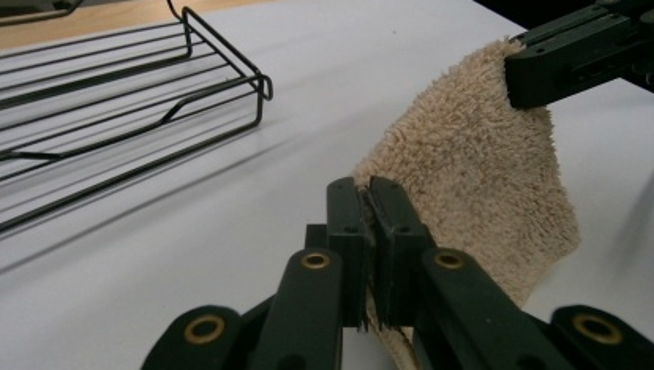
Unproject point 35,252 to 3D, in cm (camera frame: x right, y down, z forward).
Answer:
(-15.1, 3.5, 17.6)

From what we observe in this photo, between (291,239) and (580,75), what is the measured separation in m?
0.16

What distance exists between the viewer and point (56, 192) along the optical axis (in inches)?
7.86

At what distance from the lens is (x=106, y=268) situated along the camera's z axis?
17.7 cm

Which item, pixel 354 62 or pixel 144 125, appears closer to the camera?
pixel 144 125

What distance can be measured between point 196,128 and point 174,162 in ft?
0.11

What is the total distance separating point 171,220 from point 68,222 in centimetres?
5.4

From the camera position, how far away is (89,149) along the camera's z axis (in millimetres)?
223

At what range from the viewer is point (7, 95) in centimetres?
24.2

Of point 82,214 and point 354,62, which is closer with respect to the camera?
point 82,214

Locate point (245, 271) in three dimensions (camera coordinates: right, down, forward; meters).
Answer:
(-0.044, 0.047, 0.187)

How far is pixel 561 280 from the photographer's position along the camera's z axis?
0.702 feet

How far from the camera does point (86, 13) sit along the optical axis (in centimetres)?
35.7

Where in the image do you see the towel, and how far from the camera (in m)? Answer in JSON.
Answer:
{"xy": [474, 187], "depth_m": 0.141}

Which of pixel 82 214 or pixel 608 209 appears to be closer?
pixel 82 214

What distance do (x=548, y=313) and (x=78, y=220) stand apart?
275 millimetres

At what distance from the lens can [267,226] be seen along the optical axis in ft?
0.68

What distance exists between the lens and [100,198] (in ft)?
0.66

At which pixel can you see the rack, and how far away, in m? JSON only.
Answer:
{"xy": [109, 108], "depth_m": 0.249}
